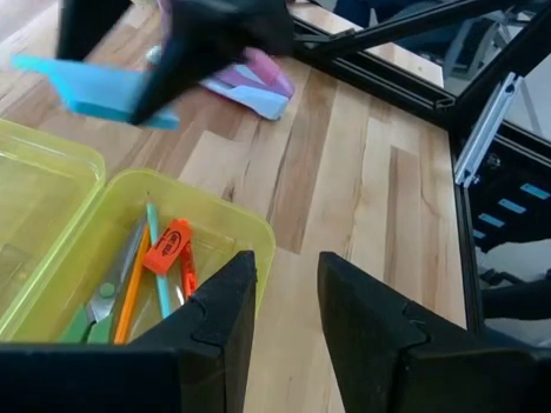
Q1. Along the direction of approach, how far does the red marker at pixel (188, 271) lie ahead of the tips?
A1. 17.0 centimetres.

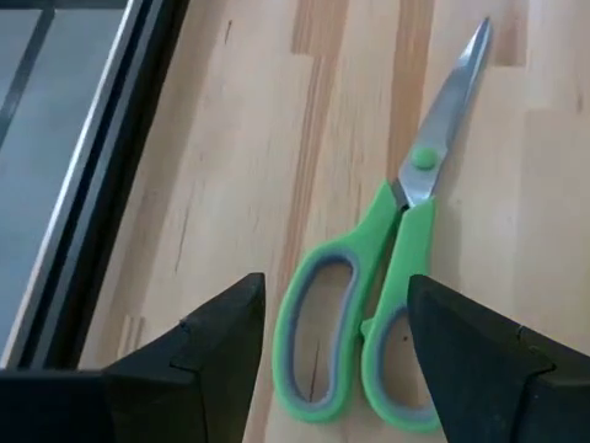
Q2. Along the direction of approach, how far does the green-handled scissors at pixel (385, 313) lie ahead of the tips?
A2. 3.0 centimetres.

